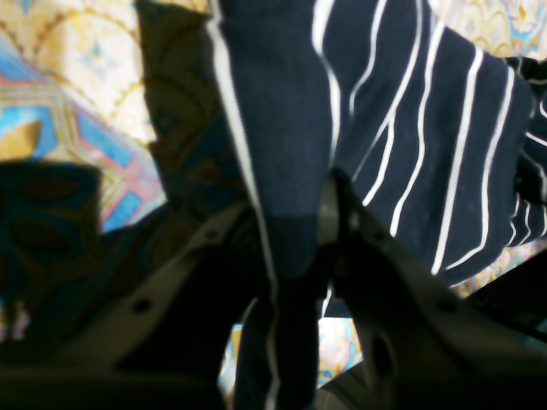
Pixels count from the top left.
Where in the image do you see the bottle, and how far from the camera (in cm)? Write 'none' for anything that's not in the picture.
none

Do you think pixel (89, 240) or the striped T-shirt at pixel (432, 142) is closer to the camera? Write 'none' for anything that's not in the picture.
Pixel (89, 240).

